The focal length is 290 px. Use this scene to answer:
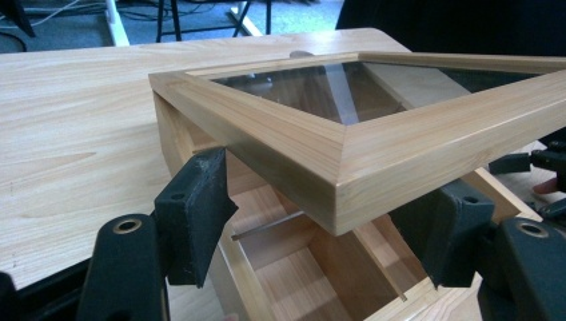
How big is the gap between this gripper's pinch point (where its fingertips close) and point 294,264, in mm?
138

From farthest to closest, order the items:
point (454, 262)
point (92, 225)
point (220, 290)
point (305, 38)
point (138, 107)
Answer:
point (305, 38) > point (138, 107) > point (92, 225) > point (220, 290) > point (454, 262)

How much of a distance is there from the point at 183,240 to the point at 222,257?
0.10m

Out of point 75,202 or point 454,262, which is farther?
point 75,202

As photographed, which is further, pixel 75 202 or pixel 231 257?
pixel 75 202

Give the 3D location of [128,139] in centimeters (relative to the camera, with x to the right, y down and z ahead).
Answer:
(-15.6, -2.1, 29.1)

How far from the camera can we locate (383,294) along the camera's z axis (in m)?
0.17

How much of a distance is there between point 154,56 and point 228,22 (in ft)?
5.04

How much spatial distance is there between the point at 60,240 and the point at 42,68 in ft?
0.78

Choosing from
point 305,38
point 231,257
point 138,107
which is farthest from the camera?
point 305,38

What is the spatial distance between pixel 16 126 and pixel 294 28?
189.2 centimetres

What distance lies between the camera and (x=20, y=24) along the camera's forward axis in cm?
112.1

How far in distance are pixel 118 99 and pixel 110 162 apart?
9.6 cm

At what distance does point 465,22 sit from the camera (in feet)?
3.84

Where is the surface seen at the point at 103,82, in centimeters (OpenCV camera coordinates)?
(-21.4, -9.3, 34.2)

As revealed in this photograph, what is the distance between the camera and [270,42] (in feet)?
1.60

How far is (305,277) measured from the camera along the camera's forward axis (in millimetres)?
224

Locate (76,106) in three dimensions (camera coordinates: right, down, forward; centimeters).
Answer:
(-22.2, -5.9, 30.9)

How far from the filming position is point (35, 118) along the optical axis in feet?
0.94

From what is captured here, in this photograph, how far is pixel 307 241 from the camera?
0.758ft

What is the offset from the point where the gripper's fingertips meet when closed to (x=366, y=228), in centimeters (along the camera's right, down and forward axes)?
(6.7, 5.4, 15.1)

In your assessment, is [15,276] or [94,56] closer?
[15,276]

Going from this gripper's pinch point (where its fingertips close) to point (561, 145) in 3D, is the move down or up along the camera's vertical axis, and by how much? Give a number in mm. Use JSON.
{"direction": "up", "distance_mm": 25}

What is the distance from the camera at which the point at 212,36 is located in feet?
5.30

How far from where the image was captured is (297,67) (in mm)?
310

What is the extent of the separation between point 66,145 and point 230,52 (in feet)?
0.85

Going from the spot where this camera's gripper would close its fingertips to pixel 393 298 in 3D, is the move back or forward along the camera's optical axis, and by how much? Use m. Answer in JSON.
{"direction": "forward", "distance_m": 0.050}
